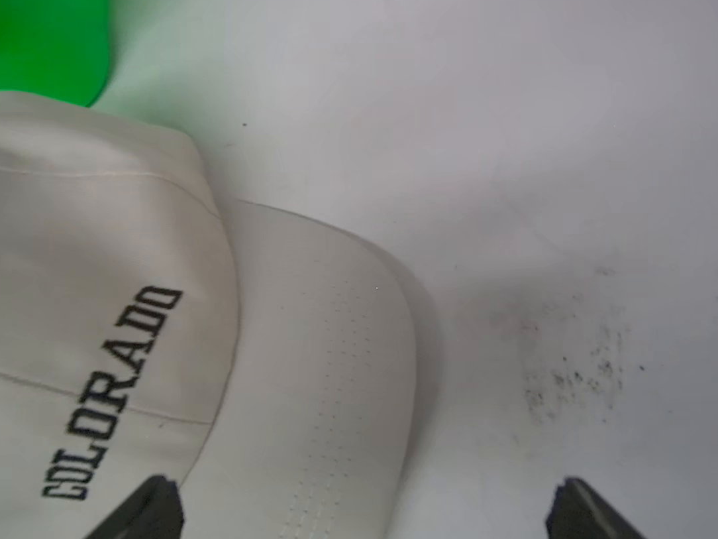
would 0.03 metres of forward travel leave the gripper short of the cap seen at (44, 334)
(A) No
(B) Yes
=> B
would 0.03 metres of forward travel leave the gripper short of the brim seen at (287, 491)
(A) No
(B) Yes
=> B
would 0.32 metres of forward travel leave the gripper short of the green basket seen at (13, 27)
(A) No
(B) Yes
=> A
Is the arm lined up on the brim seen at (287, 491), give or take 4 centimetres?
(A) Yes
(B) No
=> B
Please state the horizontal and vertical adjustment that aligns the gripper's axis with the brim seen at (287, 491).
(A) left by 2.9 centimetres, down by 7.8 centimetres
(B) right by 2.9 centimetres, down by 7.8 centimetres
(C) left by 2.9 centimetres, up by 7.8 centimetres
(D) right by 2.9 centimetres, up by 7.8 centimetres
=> A
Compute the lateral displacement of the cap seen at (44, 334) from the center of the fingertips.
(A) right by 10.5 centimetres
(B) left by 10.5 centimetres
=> B
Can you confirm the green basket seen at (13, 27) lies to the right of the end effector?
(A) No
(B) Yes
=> A
